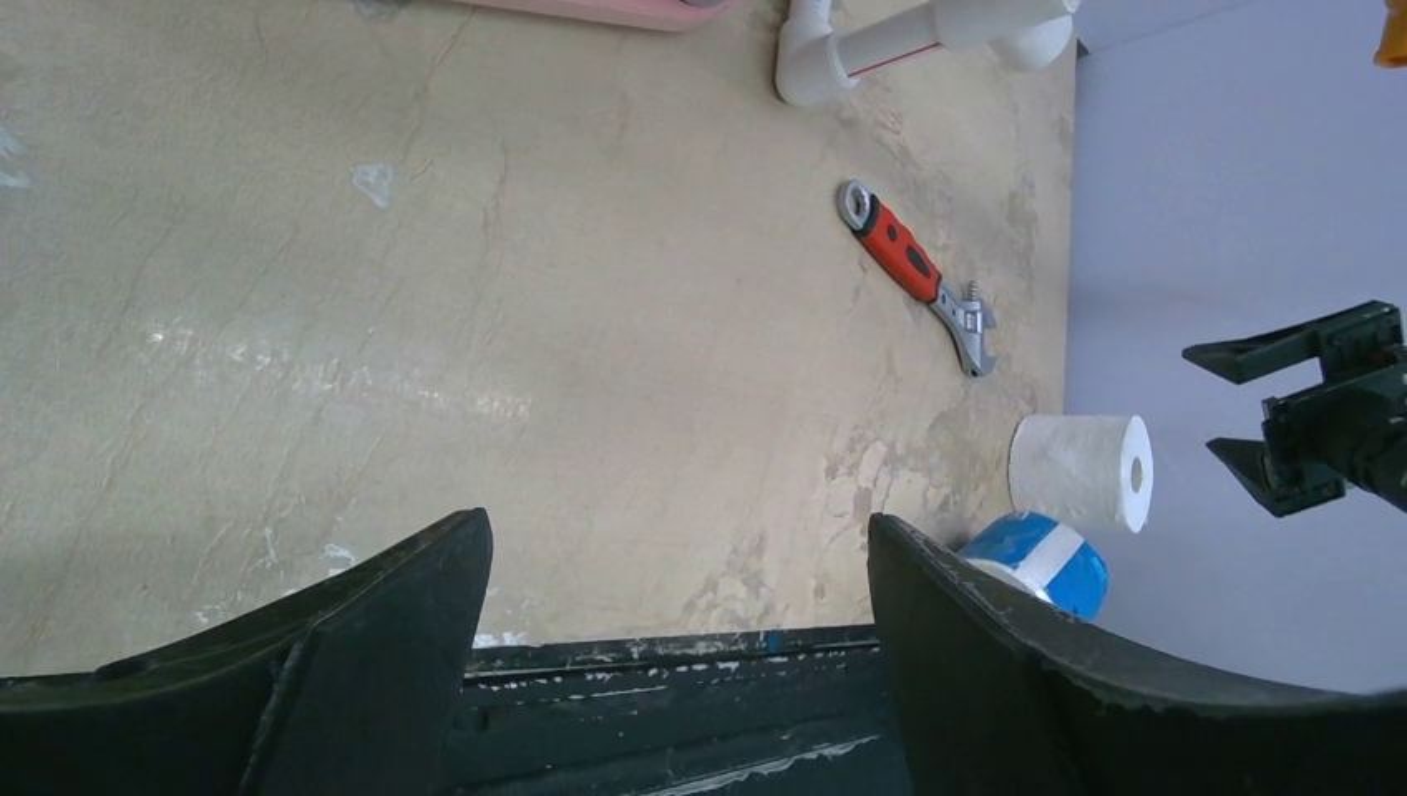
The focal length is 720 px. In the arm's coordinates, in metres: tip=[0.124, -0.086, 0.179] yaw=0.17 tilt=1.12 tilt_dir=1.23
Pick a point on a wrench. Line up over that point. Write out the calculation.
Wrench: pixel (891, 244)
Going straight down, the gripper lands at: (363, 484)
Error right in the image: about 0.359 m
Error up in the image: about 0.166 m
Image right, in the arm's axes = (cos(yaw), sin(yaw)) = (cos(0.17), sin(0.17)) = (0.986, 0.169)
Image up, in the arm's axes = (-sin(yaw), cos(yaw)) = (-0.169, 0.986)
Move = error right * image right + error up * image up = 0.359 * (0.986, 0.169) + 0.166 * (-0.169, 0.986) = (0.326, 0.224) m
Goal = tip + move = (0.124, -0.086) + (0.326, 0.224) = (0.450, 0.138) m
Length of the move = sqrt(0.326^2 + 0.224^2) = 0.396 m
Lined up before moving (within 0.02 m)? 0.396 >= 0.02, so no
